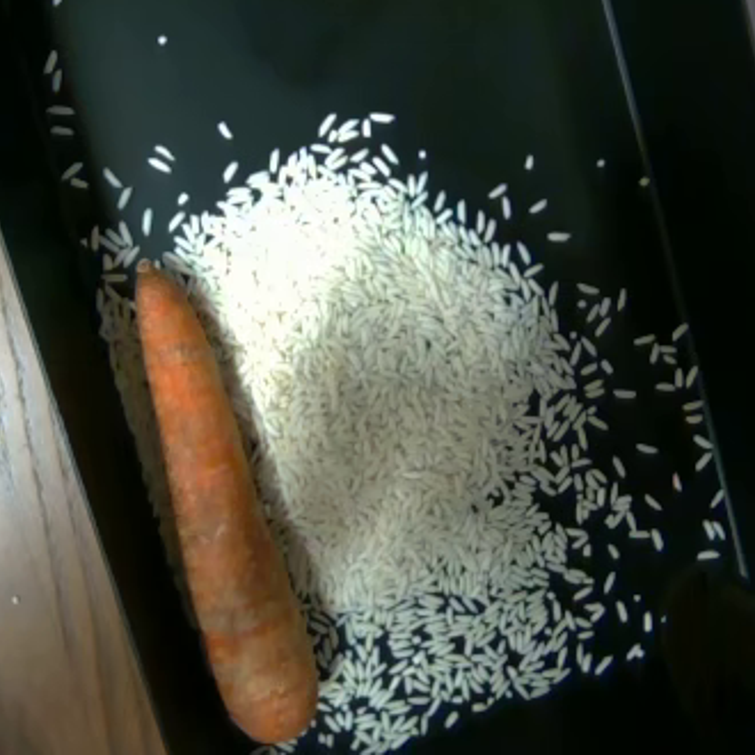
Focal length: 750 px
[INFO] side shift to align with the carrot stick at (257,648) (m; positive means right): -0.013
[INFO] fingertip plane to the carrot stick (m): 0.063
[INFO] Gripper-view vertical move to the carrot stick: down
